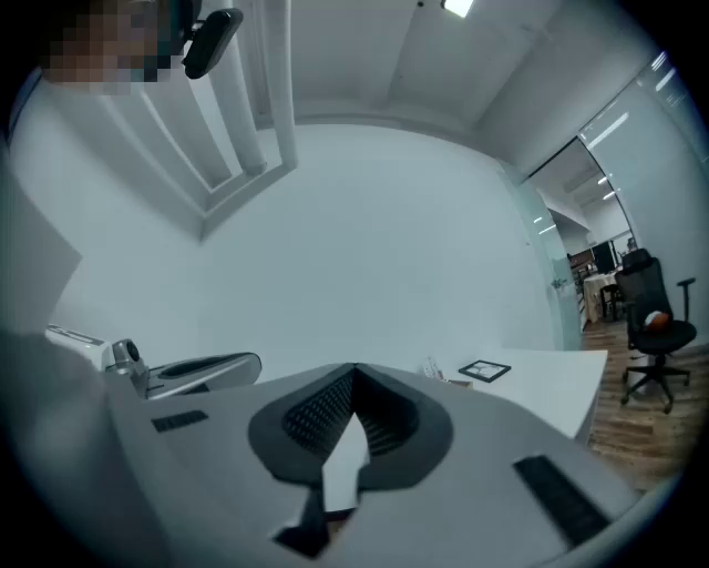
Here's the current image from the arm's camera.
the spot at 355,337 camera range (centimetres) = 68.5
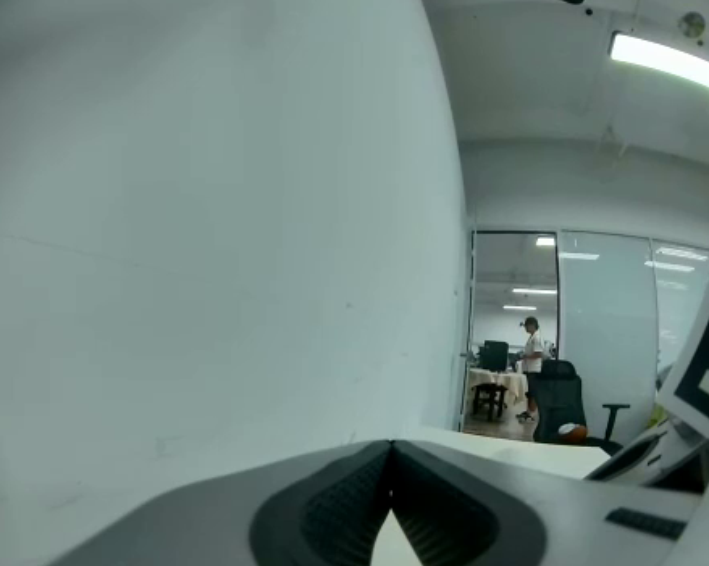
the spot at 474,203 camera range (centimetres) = 218.8
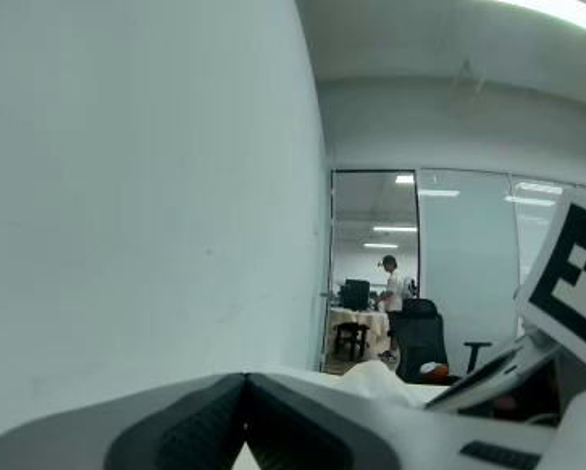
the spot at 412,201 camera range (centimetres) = 253.7
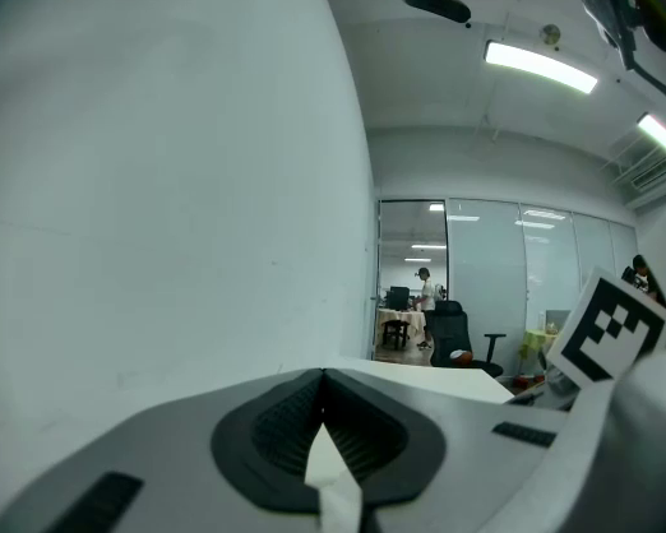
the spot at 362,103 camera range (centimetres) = 195.4
